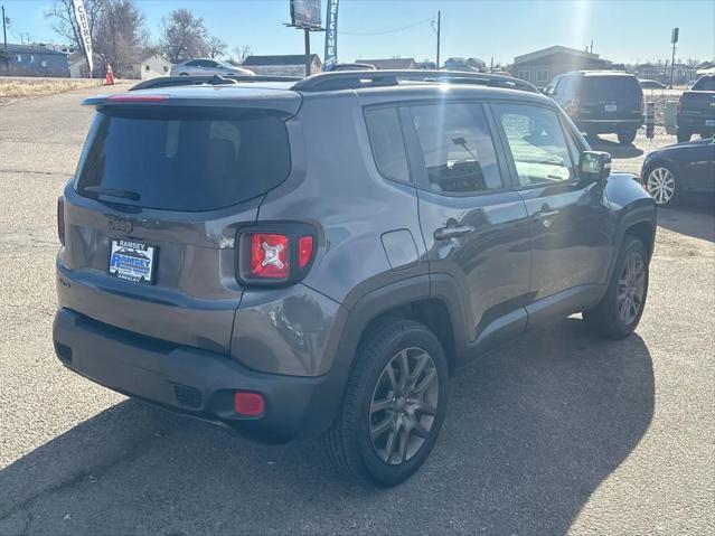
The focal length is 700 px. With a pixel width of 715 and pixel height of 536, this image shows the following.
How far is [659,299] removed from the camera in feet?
21.3

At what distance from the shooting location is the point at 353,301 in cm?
296

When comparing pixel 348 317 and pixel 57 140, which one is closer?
pixel 348 317

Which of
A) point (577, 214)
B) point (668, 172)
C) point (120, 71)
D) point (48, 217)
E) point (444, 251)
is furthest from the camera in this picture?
point (120, 71)

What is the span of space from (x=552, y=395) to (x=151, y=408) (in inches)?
97.3

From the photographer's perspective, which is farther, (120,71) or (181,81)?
(120,71)

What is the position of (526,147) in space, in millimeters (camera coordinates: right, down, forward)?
(1048, -750, 4317)

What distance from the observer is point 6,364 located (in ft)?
15.1

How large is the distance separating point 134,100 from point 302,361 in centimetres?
146

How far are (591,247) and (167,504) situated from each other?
10.4 feet

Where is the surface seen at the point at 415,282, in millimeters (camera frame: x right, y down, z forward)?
(273, 68, 3270)

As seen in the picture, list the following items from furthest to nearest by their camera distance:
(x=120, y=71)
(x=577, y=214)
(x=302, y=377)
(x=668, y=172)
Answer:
(x=120, y=71) > (x=668, y=172) > (x=577, y=214) > (x=302, y=377)

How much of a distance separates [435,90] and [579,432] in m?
2.08

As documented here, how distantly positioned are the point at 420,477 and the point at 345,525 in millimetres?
564

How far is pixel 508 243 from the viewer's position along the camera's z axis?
391 cm

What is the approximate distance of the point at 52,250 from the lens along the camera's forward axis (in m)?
7.49

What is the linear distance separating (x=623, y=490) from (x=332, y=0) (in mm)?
25949

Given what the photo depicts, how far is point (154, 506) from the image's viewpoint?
124 inches

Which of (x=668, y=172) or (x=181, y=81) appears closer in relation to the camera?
(x=181, y=81)

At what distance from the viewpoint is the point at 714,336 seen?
5.48 meters

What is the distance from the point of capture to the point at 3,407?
13.2 ft

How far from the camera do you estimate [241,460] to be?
141 inches

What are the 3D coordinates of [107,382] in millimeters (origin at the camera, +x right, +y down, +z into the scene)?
(-1132, 518, 3155)
